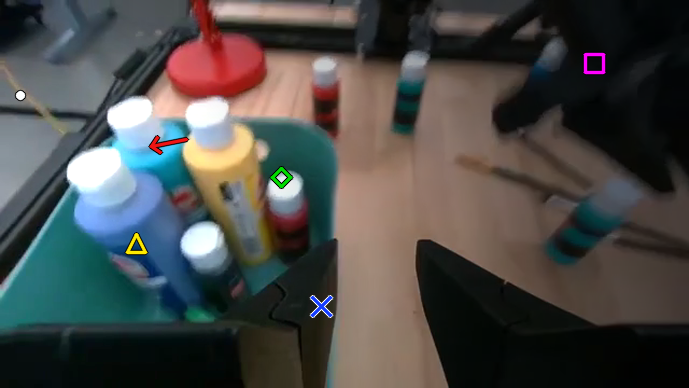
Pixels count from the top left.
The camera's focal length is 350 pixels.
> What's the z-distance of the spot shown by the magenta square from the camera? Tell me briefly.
Approximately 20.3cm.
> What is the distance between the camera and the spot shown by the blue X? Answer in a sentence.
Its depth is about 7.8cm.
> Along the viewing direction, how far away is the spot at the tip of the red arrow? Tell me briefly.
Roughly 23.1cm.
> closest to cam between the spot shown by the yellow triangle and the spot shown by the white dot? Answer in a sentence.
It looks like the spot shown by the yellow triangle is nearer.
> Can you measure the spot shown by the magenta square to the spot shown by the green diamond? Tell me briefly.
Looks like 21.9cm.
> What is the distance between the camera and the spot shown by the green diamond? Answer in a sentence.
I'd say 27.3cm.
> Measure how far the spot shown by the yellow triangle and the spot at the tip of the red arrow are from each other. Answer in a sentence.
I get 6.5cm.
